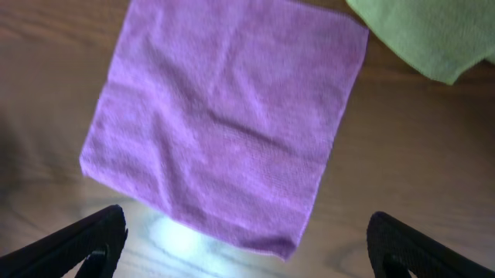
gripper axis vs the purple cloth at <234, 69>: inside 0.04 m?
yes
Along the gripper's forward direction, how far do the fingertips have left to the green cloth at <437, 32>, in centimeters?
21.3 cm
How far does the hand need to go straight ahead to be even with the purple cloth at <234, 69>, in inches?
9.3 in
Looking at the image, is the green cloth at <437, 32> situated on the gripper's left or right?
right
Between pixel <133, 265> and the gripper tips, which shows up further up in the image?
the gripper tips
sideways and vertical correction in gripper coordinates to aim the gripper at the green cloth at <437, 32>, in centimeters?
20.0 cm right, then 6.4 cm up
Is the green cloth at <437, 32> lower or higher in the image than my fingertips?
higher
